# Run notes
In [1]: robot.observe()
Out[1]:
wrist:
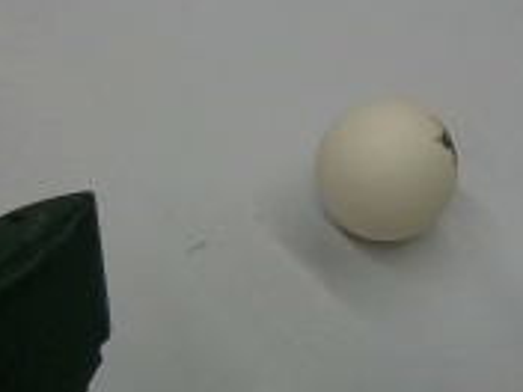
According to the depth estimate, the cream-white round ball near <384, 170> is 161 mm from the camera.
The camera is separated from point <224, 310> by 170 mm.
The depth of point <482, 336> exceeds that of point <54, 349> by 84 mm.
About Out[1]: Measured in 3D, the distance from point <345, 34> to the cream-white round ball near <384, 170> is 103 mm.
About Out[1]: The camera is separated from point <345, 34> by 247 mm.
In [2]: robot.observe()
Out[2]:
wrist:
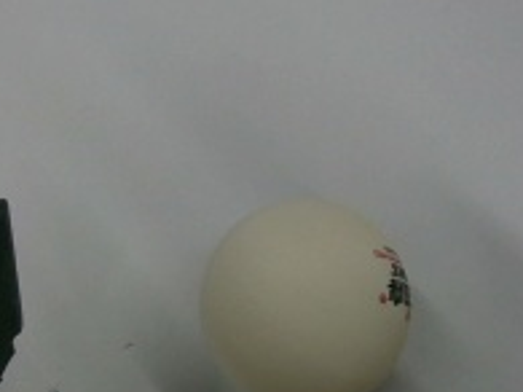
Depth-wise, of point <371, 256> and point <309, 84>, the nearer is point <371, 256>.
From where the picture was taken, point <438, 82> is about 162 mm away.
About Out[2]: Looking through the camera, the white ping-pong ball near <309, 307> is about 96 mm away.
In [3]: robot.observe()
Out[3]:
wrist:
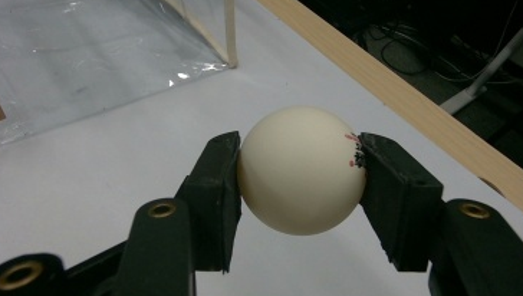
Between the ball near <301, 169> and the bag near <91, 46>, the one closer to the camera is the ball.
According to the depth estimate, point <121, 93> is 319 mm from the camera.
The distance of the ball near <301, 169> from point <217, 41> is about 335 mm.
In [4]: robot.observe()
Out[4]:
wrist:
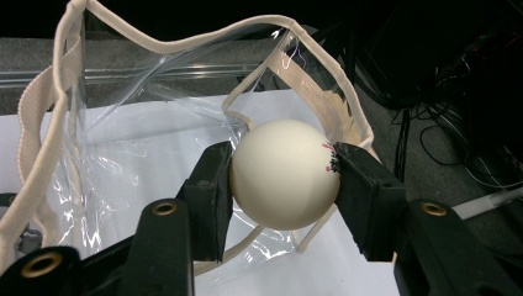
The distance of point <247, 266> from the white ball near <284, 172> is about 275 mm.
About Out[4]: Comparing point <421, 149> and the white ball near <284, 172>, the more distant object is point <421, 149>.
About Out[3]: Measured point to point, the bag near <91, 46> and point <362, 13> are 1546 mm apart.
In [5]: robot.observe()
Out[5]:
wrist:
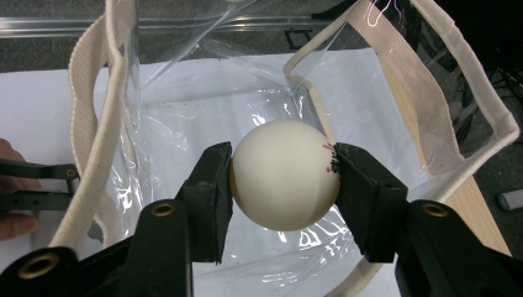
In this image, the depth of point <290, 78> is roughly 336 mm.
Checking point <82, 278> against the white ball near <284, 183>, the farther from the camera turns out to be the white ball near <284, 183>.
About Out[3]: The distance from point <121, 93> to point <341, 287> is 271 mm.
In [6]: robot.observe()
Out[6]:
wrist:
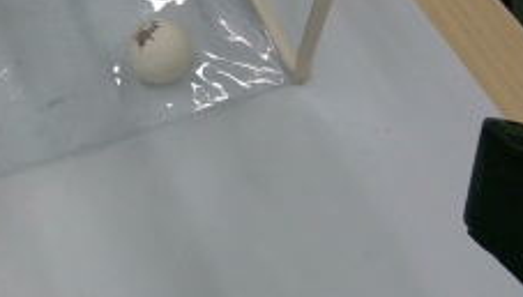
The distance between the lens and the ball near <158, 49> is 312 mm.
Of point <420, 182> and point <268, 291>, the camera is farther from point <420, 182>.
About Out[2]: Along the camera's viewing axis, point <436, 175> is 148 mm out.
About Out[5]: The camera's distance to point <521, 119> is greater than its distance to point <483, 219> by 904 mm.
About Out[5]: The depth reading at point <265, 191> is 84 mm.
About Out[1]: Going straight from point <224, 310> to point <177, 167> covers 52 mm.
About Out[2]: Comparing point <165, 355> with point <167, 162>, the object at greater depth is point <167, 162>.
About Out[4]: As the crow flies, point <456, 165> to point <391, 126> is 403 mm.
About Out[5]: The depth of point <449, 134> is 188 mm.
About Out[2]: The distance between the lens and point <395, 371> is 126 mm.
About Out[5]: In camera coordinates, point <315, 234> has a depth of 308 mm.
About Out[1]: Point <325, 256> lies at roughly 181 mm from the camera.
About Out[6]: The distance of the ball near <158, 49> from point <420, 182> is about 184 mm.
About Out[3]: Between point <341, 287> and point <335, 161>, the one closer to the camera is point <335, 161>.
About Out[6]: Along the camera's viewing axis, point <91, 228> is 266 mm out.
